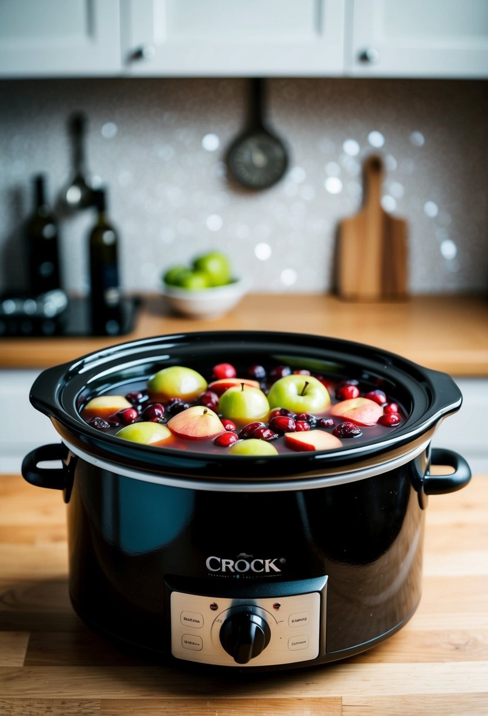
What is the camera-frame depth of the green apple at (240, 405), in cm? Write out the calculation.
Edge pixels: (217, 406), (269, 407)
True size across the view ≈ 5.8 cm
Size in pixels = √((269 − 217)² + (407 − 406)²) = 52 px
Focal length ≈ 770 px
Depth = focal length × true size / size in pixels = 770 × 5.8 / 52 = 85.9 cm
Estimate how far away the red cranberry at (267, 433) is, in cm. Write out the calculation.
Edge pixels: (253, 431), (278, 437)
True size across the view ≈ 2.6 cm
Size in pixels = √((278 − 253)² + (437 − 431)²) = 26 px
Depth = focal length × true size / size in pixels = 770 × 2.6 / 26 = 77.0 cm
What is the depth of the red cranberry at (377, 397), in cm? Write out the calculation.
Edge pixels: (366, 392), (385, 403)
True size across the view ≈ 2.5 cm
Size in pixels = √((385 − 366)² + (403 − 392)²) = 22 px
Depth = focal length × true size / size in pixels = 770 × 2.5 / 22 = 87.5 cm
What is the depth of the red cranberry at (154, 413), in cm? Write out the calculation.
Edge pixels: (142, 412), (164, 412)
True size across the view ≈ 2.4 cm
Size in pixels = 164 − 142 = 22 px
Depth = focal length × true size / size in pixels = 770 × 2.4 / 22 = 84.0 cm
